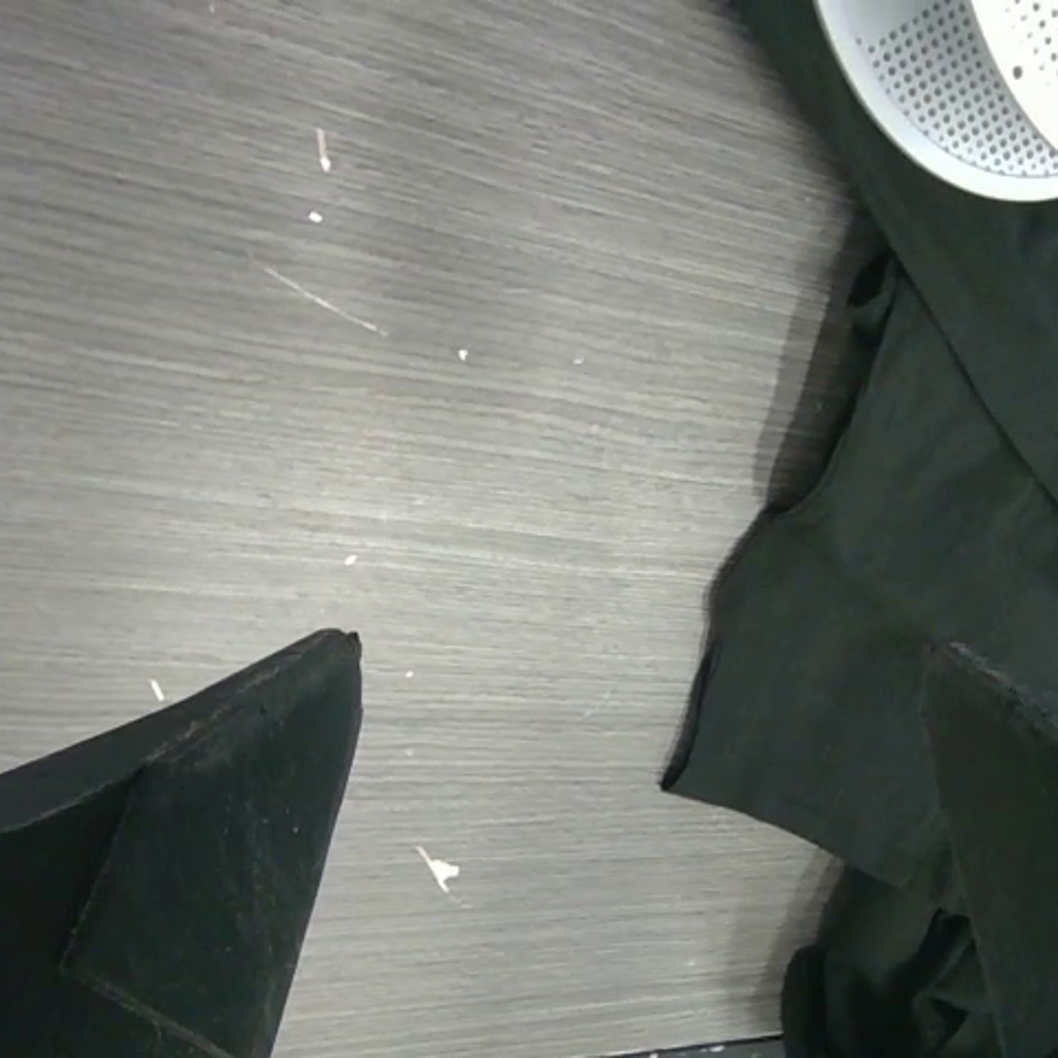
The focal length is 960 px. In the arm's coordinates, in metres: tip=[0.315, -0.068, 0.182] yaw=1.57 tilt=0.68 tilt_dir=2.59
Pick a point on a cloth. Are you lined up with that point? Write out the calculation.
Cloth: at (1021, 523)
Going straight down, the gripper lands at: (437, 440)
Offset right in the picture ≈ 0.210 m
Offset up in the picture ≈ -0.043 m
Picture right, in the arm's axes = (cos(yaw), sin(yaw)) = (cos(1.57), sin(1.57)) = (0.001, 1.000)
Picture up, in the arm's axes = (-sin(yaw), cos(yaw)) = (-1.000, 0.001)
Move = offset right × picture right + offset up × picture up = 0.210 × (0.001, 1.000) + (-0.043) × (-1.000, 0.001) = (0.043, 0.210) m
Target = tip + move = (0.315, -0.068) + (0.043, 0.210) = (0.358, 0.142) m
Distance to move = √(0.043² + 0.210²) = 0.214 m
Lined up (within 0.02 m)? 0.214 ≥ 0.02, so no
